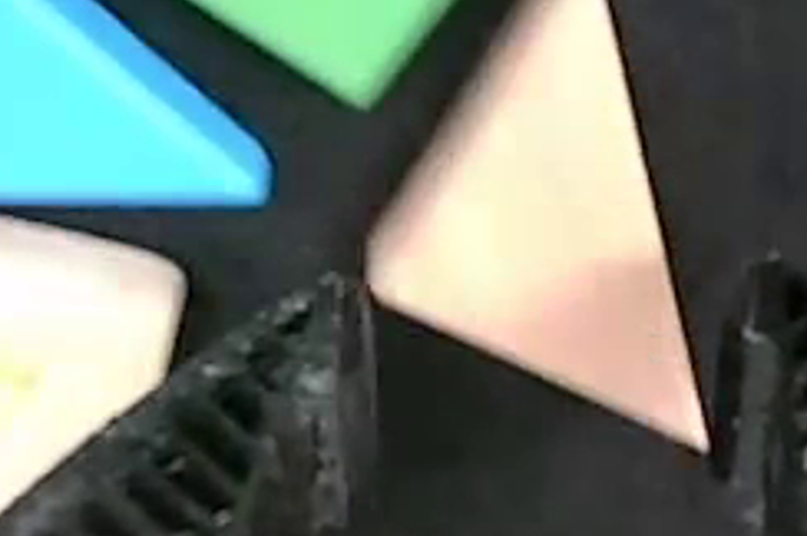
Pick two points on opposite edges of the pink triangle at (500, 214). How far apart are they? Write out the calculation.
True span ≈ 2.7 cm
Edge pixels: (370, 244), (647, 181)
Apparent span = √((647 - 370)² + (244 - 181)²) = 284 px
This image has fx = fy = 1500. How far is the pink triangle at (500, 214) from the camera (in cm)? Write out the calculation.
Distance = focal length · true span / apparent span = 1500 · 2.7 / 284 = 14.3 cm
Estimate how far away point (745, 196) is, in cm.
14.8
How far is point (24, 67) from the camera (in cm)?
12.6
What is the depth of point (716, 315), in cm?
15.4
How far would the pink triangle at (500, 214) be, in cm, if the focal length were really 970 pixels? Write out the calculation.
Distance = focal length · true span / apparent span = 970 · 2.7 / 284 = 9.2 cm
